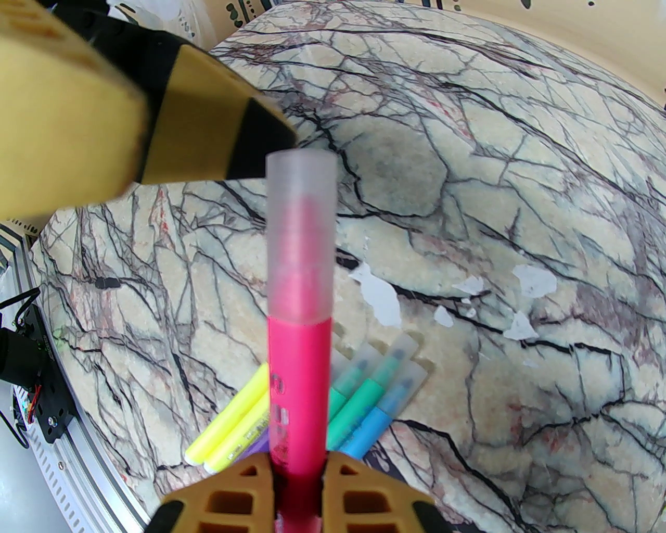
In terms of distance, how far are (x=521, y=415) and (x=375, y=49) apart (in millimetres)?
420

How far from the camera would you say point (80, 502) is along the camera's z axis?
0.232m

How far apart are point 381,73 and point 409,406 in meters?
0.338

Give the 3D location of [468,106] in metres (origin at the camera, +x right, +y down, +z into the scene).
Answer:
(0.164, -0.158, 0.281)

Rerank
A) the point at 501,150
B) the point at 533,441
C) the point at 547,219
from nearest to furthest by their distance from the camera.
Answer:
the point at 533,441, the point at 547,219, the point at 501,150

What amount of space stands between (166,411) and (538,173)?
1.190 feet

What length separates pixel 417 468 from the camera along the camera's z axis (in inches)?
7.01

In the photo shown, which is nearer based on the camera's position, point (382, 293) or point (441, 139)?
point (382, 293)

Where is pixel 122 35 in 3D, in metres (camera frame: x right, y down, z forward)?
(-0.065, -0.086, 0.091)

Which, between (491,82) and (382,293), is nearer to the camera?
(382,293)

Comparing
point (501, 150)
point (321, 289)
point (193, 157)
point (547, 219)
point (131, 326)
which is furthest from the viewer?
point (131, 326)

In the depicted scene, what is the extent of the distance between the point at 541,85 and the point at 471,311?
0.280 meters

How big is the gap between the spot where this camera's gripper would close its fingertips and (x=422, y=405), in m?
0.133

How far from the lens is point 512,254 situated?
0.213 m

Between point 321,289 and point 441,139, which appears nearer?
point 321,289

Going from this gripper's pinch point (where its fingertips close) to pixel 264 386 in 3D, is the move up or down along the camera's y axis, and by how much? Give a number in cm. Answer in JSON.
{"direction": "down", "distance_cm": 2.8}

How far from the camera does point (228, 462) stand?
0.205m

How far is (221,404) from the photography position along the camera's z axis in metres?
0.238

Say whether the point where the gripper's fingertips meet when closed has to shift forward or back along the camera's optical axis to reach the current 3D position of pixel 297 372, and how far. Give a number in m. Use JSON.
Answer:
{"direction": "back", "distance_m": 0.017}

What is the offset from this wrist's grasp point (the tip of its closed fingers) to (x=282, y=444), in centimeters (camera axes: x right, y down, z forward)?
(-0.6, -0.7, -1.3)

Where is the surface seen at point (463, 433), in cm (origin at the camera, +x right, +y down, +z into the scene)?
(10.0, 10.0, 17.8)

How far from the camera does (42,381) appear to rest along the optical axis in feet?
0.981

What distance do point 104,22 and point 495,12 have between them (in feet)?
1.756

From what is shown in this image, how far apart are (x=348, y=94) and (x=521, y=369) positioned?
12.10 inches

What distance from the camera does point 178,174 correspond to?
11.2 cm

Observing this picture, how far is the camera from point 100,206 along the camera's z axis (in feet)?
1.337

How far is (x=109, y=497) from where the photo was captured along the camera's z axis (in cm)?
22.8
